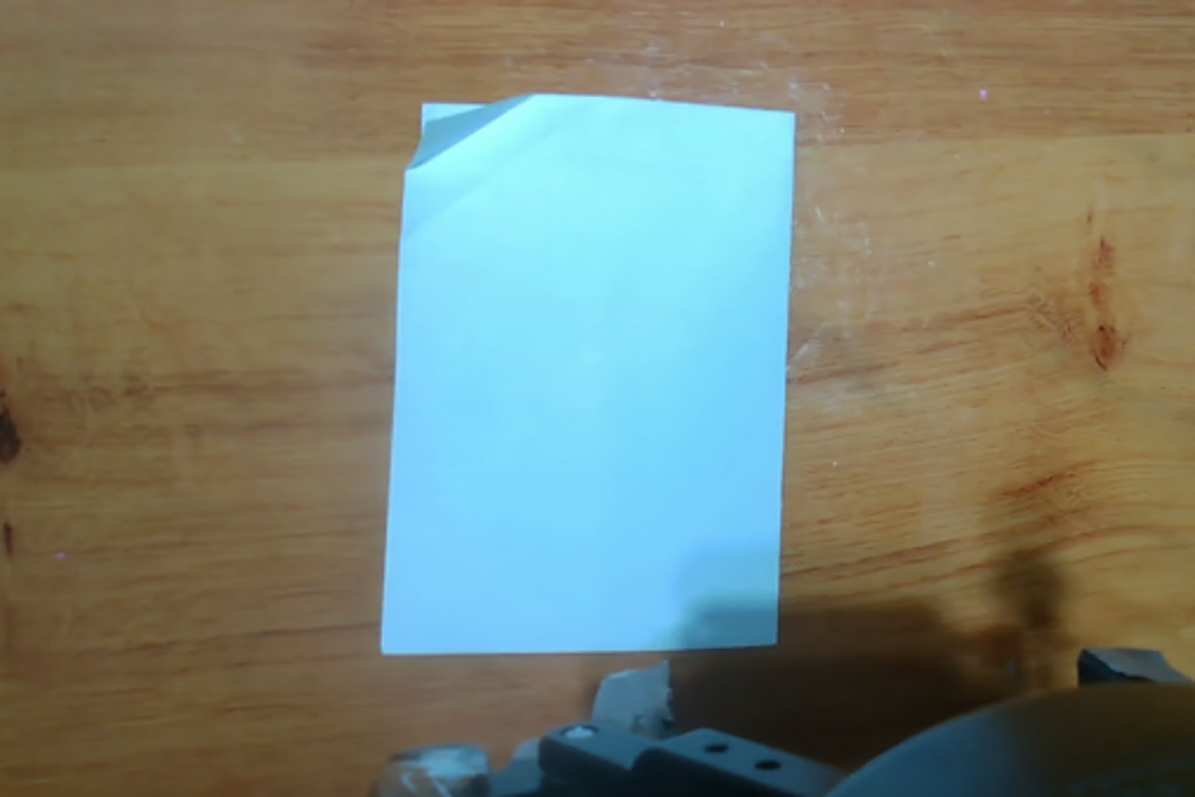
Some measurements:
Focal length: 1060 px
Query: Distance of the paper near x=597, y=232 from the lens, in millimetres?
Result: Roughly 422 mm from the viewpoint.
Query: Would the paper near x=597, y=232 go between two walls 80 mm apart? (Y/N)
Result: N
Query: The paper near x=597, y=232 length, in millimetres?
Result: I'd say 218 mm.
